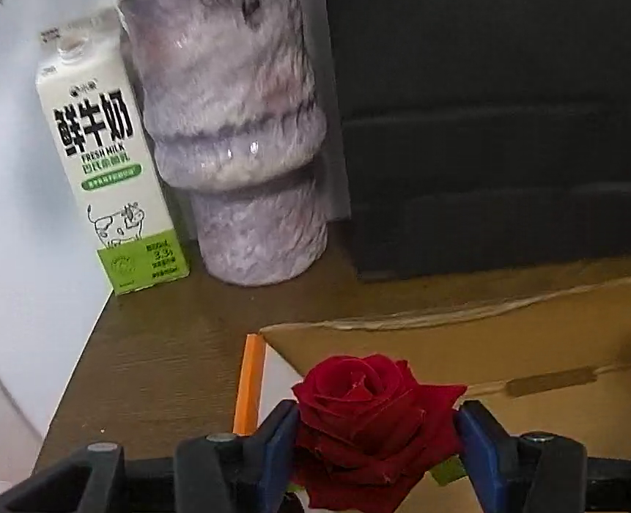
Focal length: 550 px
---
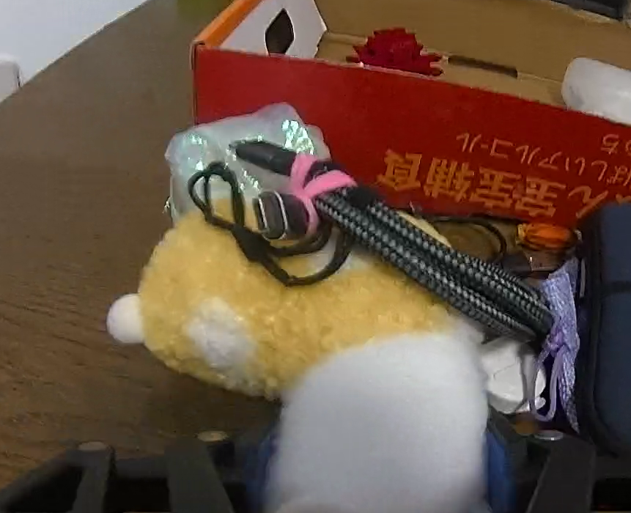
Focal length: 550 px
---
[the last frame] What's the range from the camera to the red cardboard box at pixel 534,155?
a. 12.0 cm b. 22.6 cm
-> b
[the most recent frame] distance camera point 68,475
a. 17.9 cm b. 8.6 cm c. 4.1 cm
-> b
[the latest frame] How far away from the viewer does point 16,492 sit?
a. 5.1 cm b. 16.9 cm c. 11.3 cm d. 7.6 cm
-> d
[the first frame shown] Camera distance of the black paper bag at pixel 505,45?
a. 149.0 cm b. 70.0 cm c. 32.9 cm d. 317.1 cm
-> c
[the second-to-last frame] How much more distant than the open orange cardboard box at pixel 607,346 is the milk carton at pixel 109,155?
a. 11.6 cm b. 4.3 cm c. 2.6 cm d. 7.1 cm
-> a
